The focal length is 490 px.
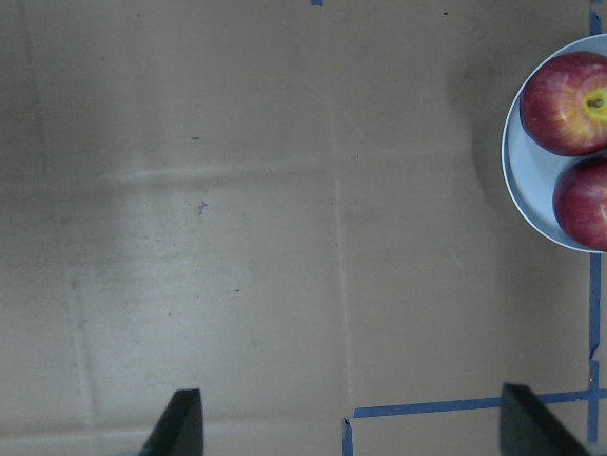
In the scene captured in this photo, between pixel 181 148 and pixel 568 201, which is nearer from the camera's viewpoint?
pixel 568 201

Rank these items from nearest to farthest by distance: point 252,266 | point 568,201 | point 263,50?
1. point 568,201
2. point 263,50
3. point 252,266

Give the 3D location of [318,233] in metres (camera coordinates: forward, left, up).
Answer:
(0.437, -0.014, -0.005)

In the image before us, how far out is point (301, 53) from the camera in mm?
413

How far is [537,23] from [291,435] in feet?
1.40

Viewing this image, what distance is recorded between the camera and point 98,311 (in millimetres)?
452

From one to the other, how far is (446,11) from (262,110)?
0.17m

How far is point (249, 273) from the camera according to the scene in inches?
17.48

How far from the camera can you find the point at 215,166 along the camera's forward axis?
1.408ft

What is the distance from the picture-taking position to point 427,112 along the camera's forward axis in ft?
1.37

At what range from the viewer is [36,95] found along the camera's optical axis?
42.1 cm

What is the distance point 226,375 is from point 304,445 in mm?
102

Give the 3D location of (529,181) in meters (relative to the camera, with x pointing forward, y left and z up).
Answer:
(0.418, -0.194, 0.040)

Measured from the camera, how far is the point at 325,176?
16.89 inches

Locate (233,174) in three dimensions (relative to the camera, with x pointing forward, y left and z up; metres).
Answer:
(0.430, 0.061, 0.047)

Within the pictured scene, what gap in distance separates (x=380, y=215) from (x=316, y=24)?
0.562ft

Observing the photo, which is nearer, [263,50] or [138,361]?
[263,50]

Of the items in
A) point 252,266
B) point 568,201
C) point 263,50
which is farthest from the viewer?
point 252,266

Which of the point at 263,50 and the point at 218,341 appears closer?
the point at 263,50

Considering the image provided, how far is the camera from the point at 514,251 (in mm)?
437

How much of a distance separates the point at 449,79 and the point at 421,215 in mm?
119

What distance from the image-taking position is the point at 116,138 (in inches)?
16.79

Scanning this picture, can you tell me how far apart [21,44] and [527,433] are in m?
0.46
